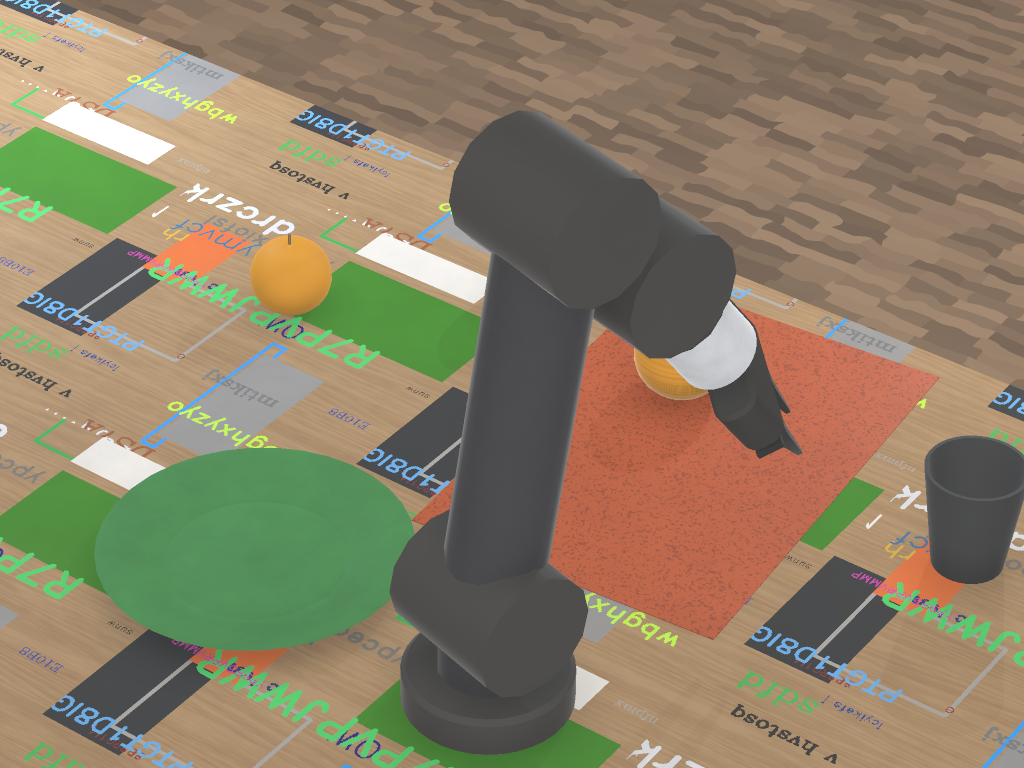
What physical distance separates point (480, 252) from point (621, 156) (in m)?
1.420

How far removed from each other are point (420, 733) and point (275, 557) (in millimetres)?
230

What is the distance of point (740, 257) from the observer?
13.573 ft

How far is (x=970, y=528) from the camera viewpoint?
2520 mm

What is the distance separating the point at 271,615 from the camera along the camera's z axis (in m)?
2.520

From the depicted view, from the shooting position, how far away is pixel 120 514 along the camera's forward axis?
2.597m

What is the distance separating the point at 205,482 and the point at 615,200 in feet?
1.926

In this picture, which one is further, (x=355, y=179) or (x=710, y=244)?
(x=355, y=179)

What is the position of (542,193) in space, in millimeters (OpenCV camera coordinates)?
(20, -126, 2181)

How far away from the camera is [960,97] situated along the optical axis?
445.0 cm

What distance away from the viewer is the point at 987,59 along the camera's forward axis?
4531mm

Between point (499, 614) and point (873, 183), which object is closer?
point (499, 614)

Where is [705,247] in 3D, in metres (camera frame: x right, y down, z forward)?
(0.135, -0.095, 2.300)

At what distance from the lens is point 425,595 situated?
237.0 cm

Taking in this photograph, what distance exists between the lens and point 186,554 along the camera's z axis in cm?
257.8

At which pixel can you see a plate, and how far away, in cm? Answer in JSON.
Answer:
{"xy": [252, 548], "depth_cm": 258.5}

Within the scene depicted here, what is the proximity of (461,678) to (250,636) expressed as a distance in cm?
18.6

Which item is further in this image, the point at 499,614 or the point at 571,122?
the point at 571,122
